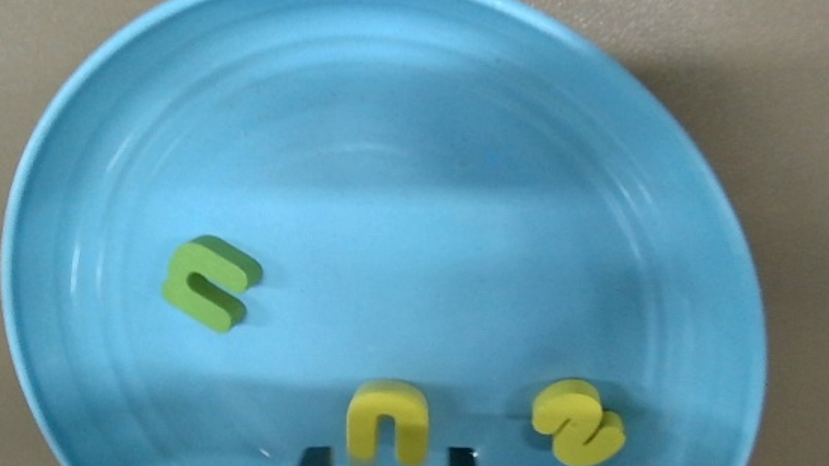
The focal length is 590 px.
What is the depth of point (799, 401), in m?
0.159
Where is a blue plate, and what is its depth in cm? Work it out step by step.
Pixel: (389, 118)
Edges: (12, 353), (737, 220)
Apparent size = √((737 − 12)² + (353 − 220)²) = 737 px
True size ≈ 18.9 cm
Depth = focal length × true size ÷ apparent size = 590 × 18.9 ÷ 737 = 15.1 cm
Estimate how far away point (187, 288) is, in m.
0.165
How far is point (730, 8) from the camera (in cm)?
13.0
